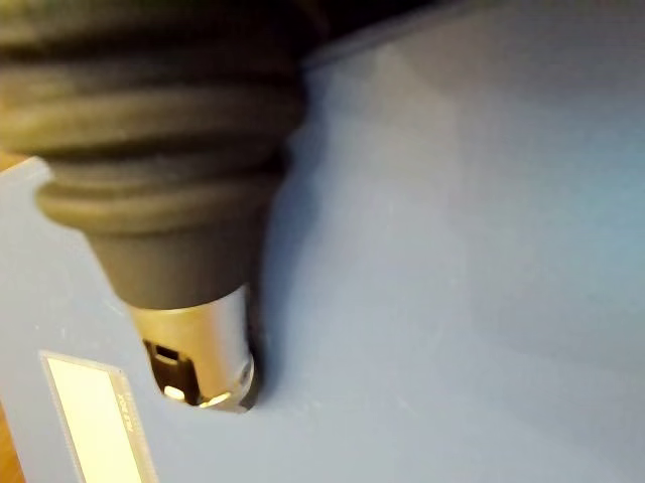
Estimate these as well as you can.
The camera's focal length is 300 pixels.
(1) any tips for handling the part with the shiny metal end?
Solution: hold it gently and don't knock the tip
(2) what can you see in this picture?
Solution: there's a dark ribbed part with a metal tip, a blue-grey surface and a pale rectangle on it.
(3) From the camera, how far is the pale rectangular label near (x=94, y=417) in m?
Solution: Looks like 0.170 metres.
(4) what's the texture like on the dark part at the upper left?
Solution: it has thick, rounded ridges running around it, like a bellows.
